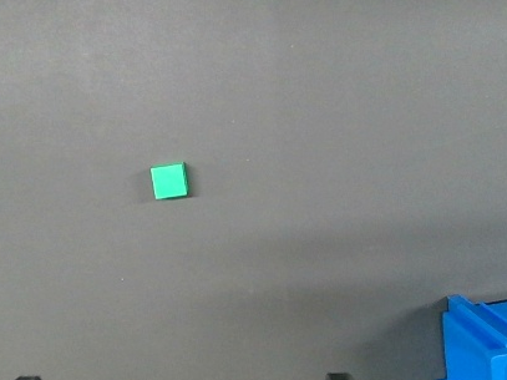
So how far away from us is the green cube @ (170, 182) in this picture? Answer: 537 mm
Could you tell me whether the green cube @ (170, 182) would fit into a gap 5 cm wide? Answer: yep
